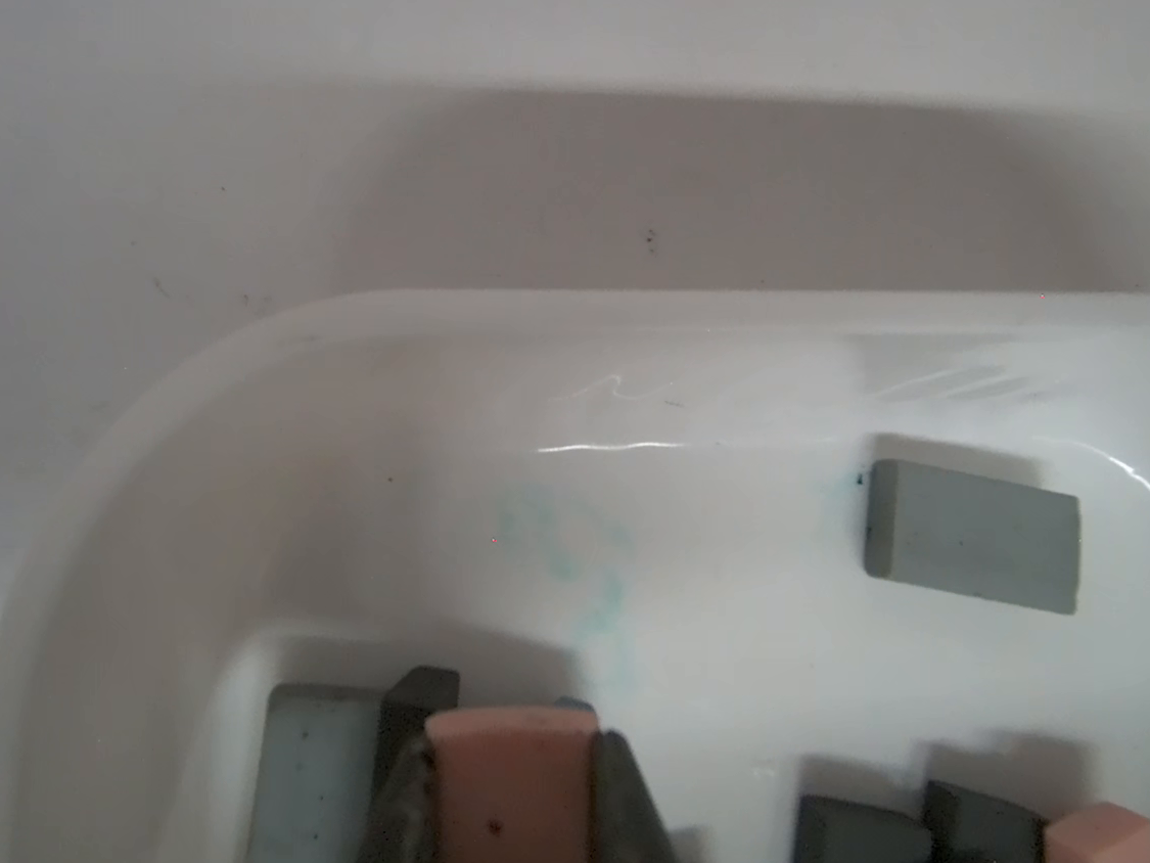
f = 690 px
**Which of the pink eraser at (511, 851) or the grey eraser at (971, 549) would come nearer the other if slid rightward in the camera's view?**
the pink eraser

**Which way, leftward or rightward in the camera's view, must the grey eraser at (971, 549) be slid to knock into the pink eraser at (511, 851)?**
leftward

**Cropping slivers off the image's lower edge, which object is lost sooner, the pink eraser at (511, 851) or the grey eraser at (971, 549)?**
the pink eraser

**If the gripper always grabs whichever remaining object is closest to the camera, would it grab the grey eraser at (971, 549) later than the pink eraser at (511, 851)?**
yes

